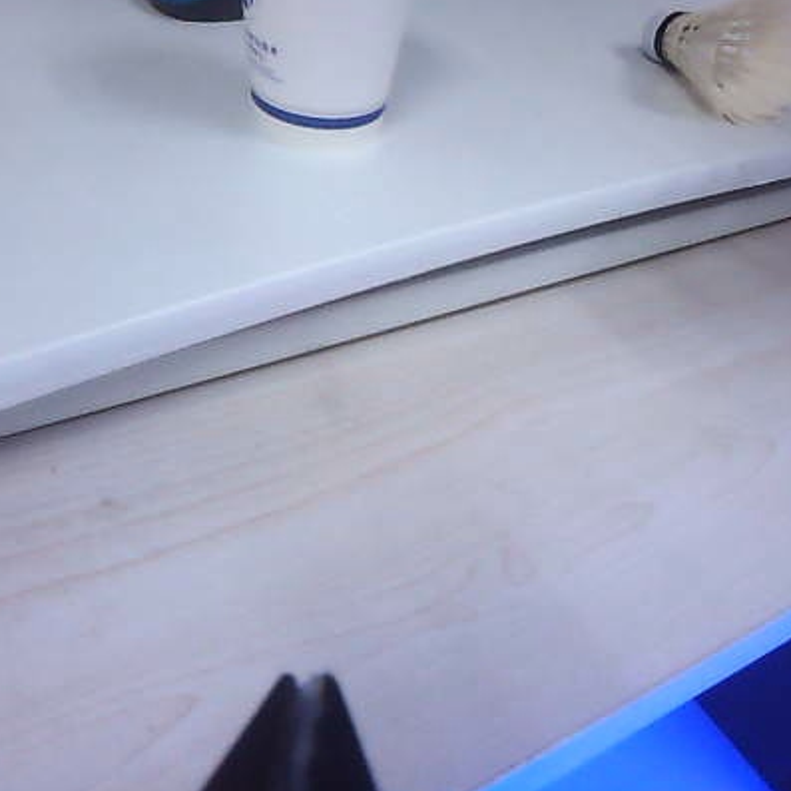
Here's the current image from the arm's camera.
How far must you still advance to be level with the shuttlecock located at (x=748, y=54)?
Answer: About 38.6 centimeters.
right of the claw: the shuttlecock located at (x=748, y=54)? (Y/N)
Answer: Y.
